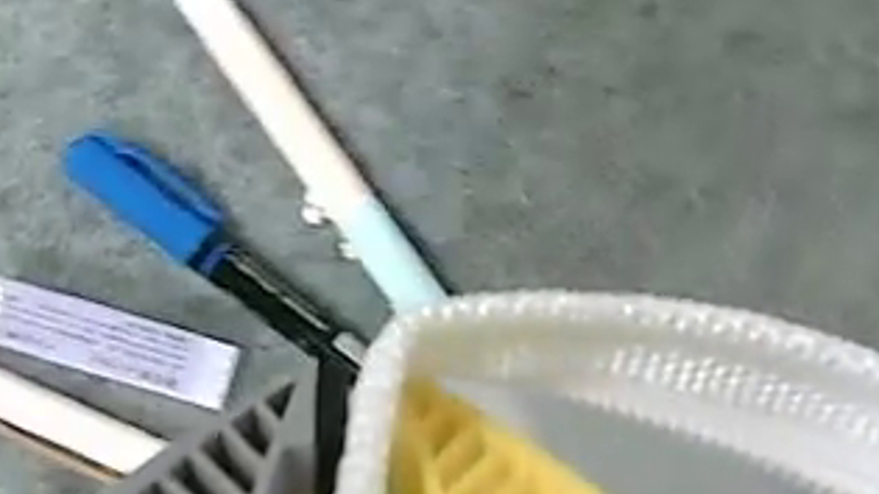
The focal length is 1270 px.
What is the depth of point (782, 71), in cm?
30.3
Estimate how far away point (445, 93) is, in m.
0.299
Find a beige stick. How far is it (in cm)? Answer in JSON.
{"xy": [29, 411], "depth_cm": 27.9}
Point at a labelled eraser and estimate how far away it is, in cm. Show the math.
Position in the image: (107, 344)
Endpoints: (95, 374), (115, 308)
Size in pixels = √((115 - 95)² + (374 - 308)²) = 69 px
Real size ≈ 1.5 cm
Distance = focal length · real size / size in pixels = 1270 · 1.5 / 69 = 27.6 cm
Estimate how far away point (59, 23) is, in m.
0.296
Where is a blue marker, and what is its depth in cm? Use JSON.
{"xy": [168, 210], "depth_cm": 28.3}
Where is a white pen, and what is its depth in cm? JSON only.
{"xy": [280, 126], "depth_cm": 29.3}
